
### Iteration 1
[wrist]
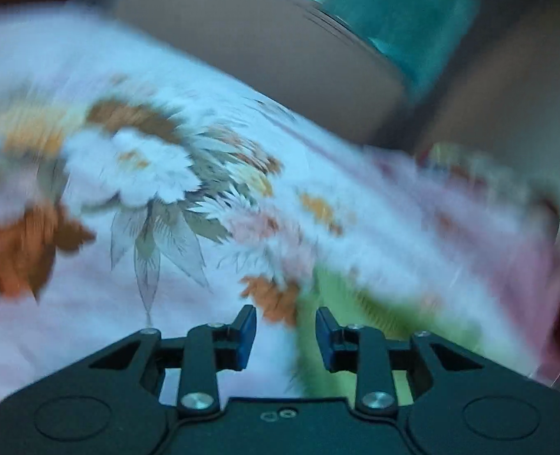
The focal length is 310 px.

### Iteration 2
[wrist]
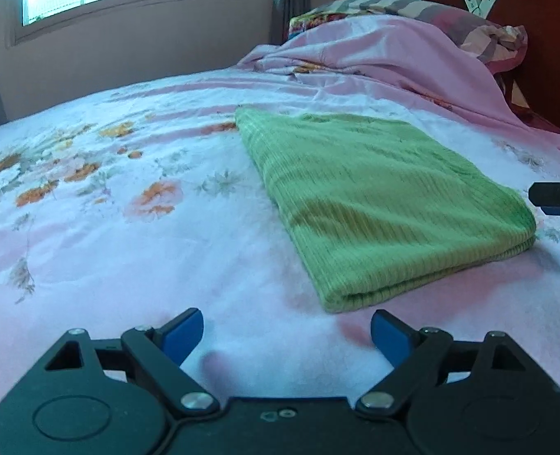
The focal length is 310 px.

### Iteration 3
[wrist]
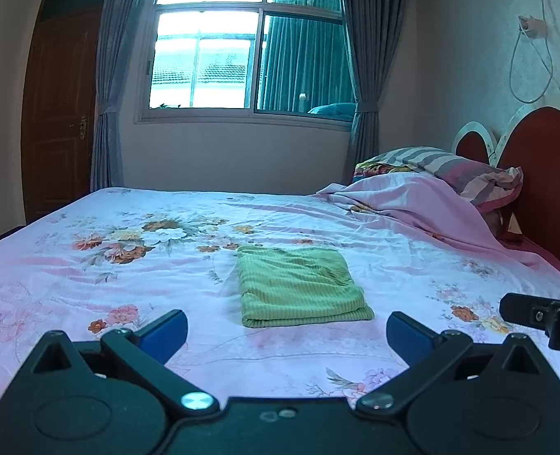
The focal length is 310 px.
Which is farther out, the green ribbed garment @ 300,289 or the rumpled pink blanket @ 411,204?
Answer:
The rumpled pink blanket
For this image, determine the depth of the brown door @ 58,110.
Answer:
184.3 cm
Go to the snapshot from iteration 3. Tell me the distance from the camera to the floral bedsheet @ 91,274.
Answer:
55.1 cm
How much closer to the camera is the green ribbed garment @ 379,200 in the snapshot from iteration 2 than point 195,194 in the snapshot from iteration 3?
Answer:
117.9 cm
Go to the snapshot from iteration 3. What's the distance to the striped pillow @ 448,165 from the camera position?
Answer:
104.2 cm
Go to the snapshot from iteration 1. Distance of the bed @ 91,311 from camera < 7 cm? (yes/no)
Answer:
No
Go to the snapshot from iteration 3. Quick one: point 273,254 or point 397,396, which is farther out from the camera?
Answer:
Point 273,254
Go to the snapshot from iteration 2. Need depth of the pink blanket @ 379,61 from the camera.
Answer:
56.6 cm
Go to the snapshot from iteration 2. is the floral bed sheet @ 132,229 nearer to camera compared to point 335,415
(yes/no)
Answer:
No
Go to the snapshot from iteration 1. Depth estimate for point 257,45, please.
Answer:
133.6 cm
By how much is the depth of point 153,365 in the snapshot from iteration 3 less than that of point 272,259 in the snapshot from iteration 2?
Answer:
11.5 cm
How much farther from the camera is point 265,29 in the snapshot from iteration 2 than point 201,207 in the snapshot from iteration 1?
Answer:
123.3 cm
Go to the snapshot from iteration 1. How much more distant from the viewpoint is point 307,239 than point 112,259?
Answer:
15.6 cm
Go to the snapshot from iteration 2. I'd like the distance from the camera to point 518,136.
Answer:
48.8 cm
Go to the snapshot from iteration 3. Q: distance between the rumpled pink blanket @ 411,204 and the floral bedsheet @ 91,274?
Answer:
96.4 cm
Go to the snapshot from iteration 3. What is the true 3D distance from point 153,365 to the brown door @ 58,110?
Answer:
267.6 cm
